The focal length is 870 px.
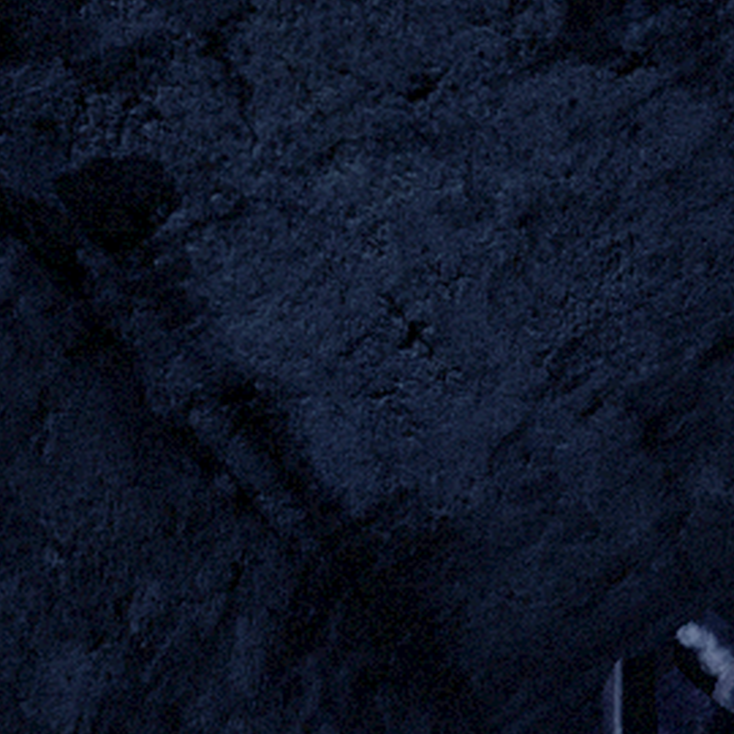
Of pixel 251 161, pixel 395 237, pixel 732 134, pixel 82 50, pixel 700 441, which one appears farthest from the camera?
pixel 700 441

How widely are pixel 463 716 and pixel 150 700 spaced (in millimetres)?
1361

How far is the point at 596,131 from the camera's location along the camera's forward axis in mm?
2275

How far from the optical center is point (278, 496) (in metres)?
2.41

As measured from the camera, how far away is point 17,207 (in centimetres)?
191

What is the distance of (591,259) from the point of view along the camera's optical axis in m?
2.42

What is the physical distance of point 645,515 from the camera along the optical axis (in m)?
2.86

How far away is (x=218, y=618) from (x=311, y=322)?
0.74 meters

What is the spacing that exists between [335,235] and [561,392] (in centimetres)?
85

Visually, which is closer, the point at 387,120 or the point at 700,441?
the point at 387,120

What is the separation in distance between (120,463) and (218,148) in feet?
2.34

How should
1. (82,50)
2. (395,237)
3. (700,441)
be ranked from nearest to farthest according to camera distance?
(82,50) < (395,237) < (700,441)

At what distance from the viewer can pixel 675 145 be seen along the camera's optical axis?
236 cm

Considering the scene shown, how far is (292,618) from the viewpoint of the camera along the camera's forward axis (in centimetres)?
237

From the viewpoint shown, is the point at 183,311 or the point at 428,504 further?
the point at 428,504

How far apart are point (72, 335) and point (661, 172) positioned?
156 cm

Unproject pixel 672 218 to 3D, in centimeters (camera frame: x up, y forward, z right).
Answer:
(44, 244, 90)

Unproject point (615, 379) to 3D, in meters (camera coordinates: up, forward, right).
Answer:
(-0.04, 2.60, 0.78)

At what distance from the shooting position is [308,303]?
2.23 metres

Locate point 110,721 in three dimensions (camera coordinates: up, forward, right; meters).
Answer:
(-0.71, 1.85, -0.49)

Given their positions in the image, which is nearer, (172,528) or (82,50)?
(82,50)

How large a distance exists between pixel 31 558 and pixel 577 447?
1.54 m

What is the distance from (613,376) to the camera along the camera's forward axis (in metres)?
2.59
